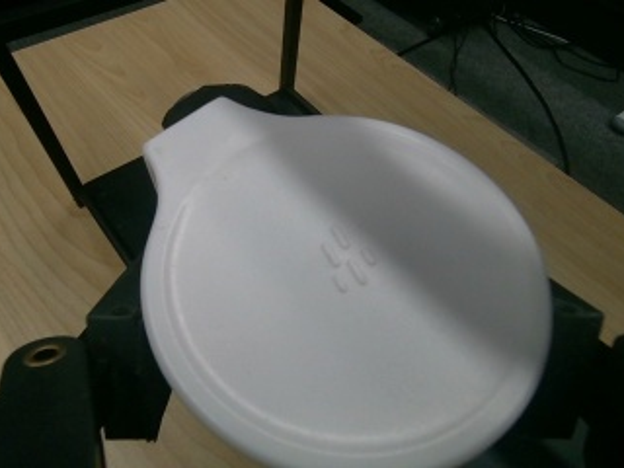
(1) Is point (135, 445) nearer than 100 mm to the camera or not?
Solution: nope
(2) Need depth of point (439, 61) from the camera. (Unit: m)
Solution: 1.542 m
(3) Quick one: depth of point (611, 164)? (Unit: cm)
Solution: 134.4 cm
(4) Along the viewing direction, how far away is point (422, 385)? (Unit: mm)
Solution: 52 mm
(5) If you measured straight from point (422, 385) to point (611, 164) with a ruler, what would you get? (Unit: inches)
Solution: 62.3 in
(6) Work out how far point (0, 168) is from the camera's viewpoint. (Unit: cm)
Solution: 31.2 cm
